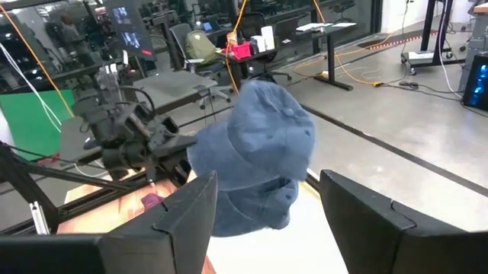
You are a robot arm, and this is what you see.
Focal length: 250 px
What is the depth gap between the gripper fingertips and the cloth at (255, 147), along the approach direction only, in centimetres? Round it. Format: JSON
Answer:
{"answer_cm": 24}
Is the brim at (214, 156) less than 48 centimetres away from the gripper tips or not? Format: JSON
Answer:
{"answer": true}
